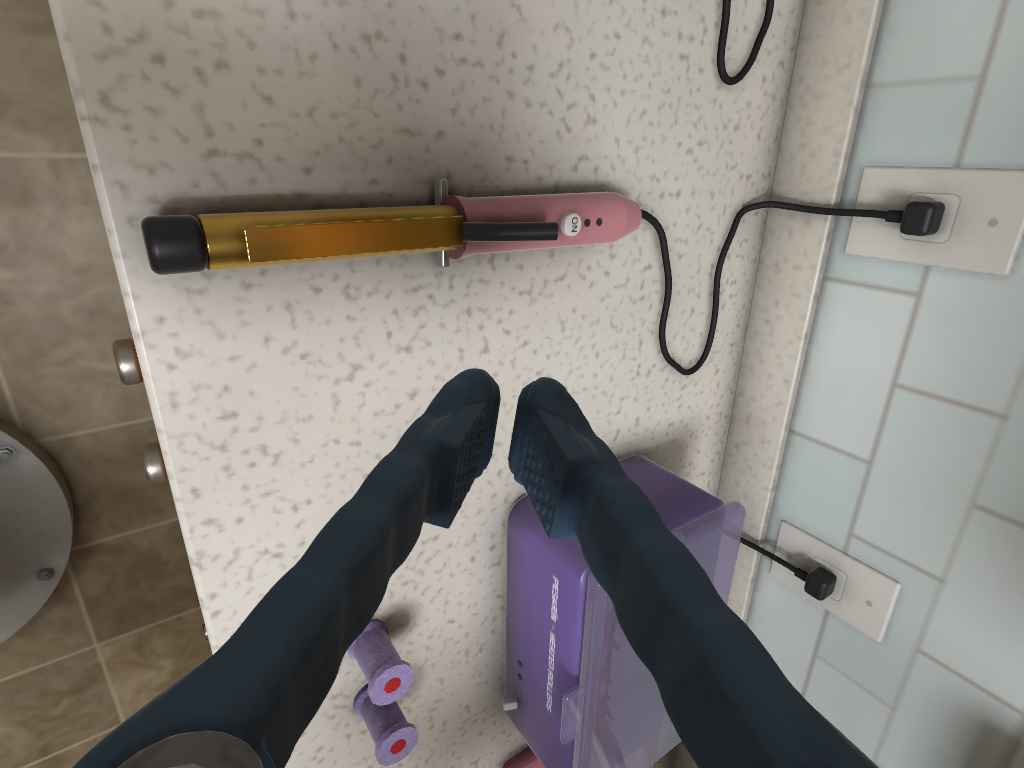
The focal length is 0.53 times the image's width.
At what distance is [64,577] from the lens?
1.067 metres

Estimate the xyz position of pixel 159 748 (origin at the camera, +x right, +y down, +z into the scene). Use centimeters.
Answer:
(-3.9, 4.1, 6.3)

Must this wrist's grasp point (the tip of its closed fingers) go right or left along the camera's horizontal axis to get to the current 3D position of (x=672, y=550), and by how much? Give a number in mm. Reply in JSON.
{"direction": "right", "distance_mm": 34}

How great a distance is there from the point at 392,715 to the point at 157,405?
275mm

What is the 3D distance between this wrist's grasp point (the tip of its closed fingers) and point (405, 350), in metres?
0.192

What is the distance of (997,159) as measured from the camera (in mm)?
384

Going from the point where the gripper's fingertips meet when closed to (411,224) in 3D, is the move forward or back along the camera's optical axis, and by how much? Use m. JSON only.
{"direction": "forward", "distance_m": 0.113}

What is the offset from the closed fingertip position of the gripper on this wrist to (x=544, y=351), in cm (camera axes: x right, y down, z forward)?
(2.7, -3.5, 24.4)

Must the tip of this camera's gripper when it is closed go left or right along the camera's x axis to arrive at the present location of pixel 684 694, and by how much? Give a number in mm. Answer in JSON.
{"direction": "right", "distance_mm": 32}

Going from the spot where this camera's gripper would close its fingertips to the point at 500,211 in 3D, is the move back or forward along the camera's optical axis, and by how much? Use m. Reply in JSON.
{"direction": "forward", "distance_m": 0.144}

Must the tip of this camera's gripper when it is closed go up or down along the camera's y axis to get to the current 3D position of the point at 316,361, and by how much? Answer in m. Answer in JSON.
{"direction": "up", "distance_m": 0.024}

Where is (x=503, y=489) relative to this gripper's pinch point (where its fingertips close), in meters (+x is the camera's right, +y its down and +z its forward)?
(-0.004, 0.072, 0.266)

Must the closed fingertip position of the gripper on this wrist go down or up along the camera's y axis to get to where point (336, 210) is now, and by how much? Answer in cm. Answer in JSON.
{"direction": "up", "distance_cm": 9.7}

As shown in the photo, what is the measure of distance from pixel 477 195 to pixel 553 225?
0.222 feet

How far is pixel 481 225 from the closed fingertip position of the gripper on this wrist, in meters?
0.157

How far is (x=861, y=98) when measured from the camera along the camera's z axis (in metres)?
0.443

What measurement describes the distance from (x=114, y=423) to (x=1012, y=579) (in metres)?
1.267

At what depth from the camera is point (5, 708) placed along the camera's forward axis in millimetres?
1082

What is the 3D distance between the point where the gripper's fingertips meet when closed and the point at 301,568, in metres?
0.091

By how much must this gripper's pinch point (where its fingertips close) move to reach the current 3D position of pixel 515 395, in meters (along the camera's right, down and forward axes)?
(0.005, -0.002, 0.242)
